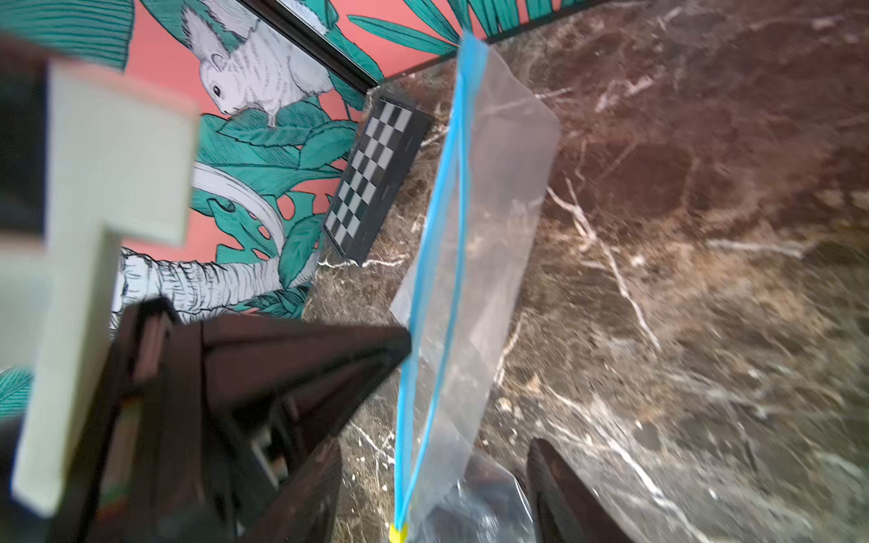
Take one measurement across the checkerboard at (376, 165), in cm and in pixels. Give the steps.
Real size ≈ 23.4 cm
Edge pixels: (336, 247), (407, 104)
Size in pixels = √((407 - 336)² + (247 - 104)²) = 160 px
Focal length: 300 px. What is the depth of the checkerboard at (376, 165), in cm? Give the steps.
Depth = focal length · real size / size in pixels = 300 · 23.4 / 160 = 43.9 cm
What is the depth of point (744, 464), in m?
0.18
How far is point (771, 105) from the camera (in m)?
0.20
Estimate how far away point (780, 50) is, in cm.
19.9
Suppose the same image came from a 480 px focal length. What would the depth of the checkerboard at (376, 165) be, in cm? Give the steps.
Depth = focal length · real size / size in pixels = 480 · 23.4 / 160 = 70.2 cm
